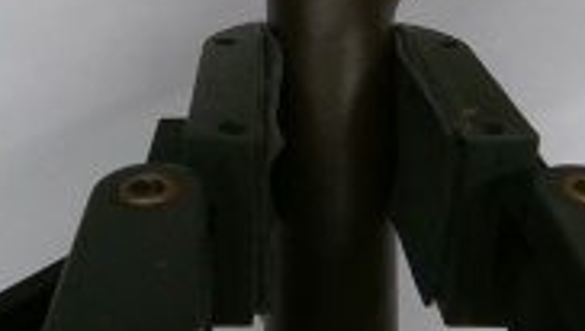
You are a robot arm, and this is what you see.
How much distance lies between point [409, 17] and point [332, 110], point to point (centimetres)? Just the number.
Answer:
8.6
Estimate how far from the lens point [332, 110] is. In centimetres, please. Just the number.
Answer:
9.9
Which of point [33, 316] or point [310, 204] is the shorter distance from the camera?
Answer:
point [33, 316]
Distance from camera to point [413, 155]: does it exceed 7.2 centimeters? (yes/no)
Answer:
Yes
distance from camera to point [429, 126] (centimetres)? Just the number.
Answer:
8.6
